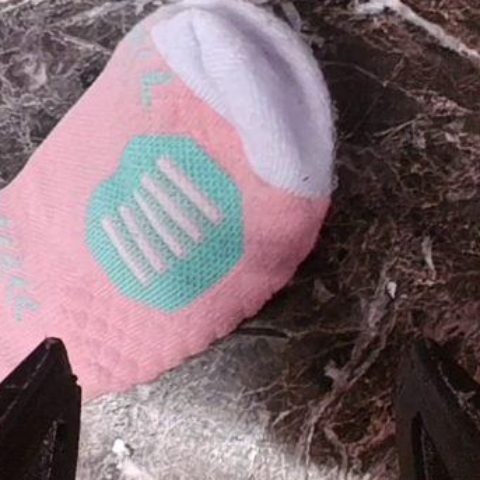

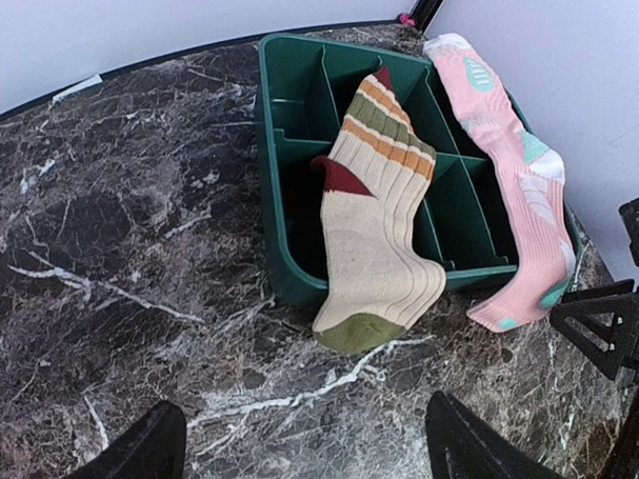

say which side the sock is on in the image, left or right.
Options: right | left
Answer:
right
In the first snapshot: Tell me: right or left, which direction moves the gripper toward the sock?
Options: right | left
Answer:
left
